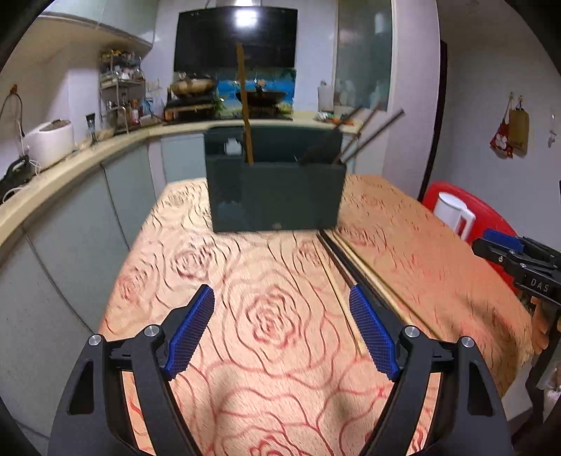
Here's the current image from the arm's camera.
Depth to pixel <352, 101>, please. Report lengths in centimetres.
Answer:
116.1 cm
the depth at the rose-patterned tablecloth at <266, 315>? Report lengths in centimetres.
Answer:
22.0 cm
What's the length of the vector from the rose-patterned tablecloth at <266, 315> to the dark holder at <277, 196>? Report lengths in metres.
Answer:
0.172 m
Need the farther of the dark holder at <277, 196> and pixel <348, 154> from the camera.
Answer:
Pixel <348, 154>
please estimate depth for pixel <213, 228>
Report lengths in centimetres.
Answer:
35.3 cm
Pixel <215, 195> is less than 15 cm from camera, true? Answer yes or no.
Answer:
No
